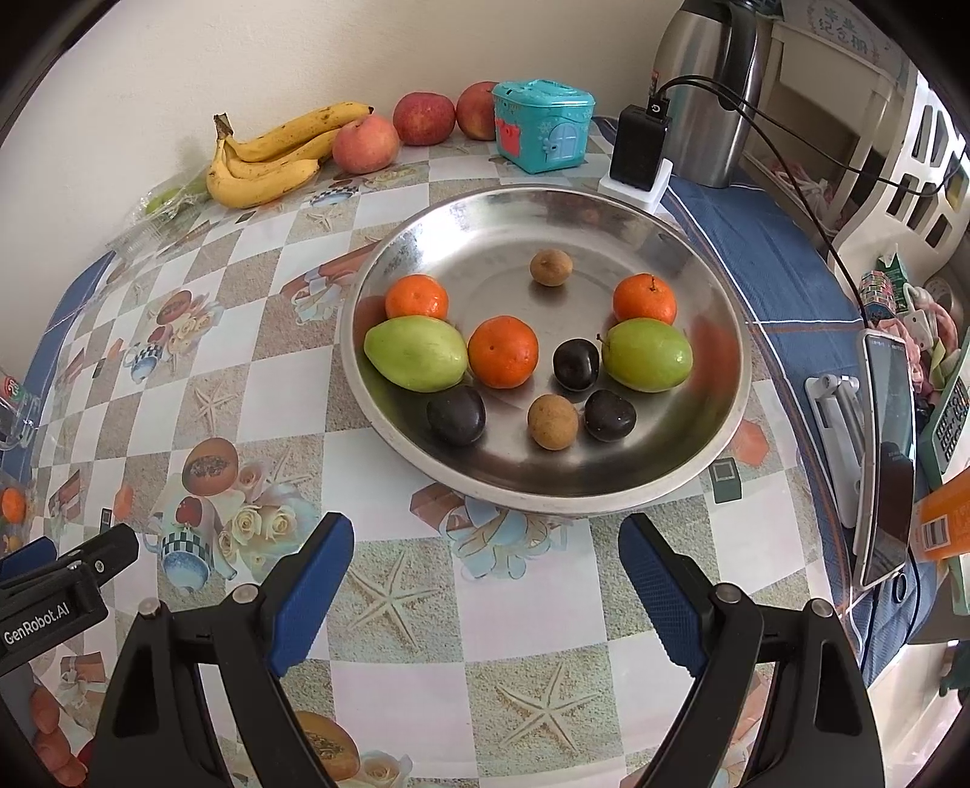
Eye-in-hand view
When sorting by increasing size, is it an error if the firm orange at (502, 352) comes earlier than the metal dish at (722, 419)?
(A) yes
(B) no
=> B
If the firm orange at (502, 352) were used as a stand-in for the size of the metal dish at (722, 419), would that overestimate or underestimate the size of the metal dish at (722, 419)?
(A) overestimate
(B) underestimate
=> B
Would panning the wrist camera slightly right bring the metal dish at (722, 419) nearer the image centre?
(A) yes
(B) no
=> A
